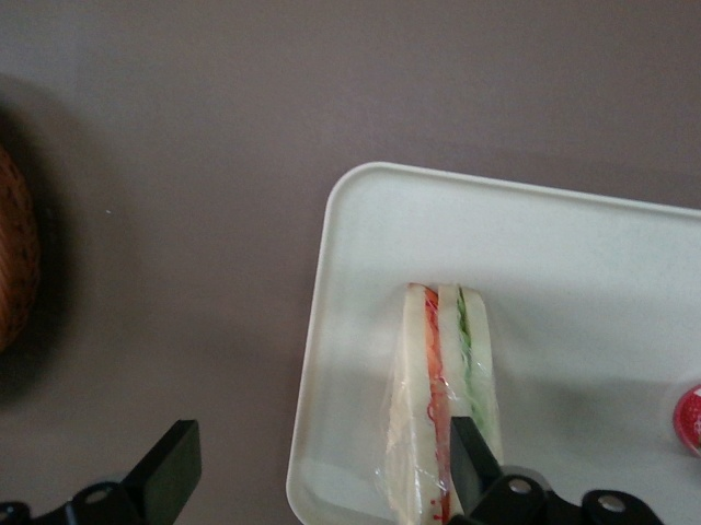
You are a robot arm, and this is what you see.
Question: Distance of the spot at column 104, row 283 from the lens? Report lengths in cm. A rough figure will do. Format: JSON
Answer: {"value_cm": 33}

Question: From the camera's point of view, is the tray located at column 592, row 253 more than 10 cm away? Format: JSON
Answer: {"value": true}

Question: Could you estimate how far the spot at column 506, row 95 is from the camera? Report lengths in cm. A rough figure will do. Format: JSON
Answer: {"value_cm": 25}

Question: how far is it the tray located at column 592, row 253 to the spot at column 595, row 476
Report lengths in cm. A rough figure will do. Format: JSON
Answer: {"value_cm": 14}

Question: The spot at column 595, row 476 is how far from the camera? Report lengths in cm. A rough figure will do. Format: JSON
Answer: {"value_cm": 27}

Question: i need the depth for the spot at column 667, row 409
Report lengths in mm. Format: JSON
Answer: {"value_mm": 255}

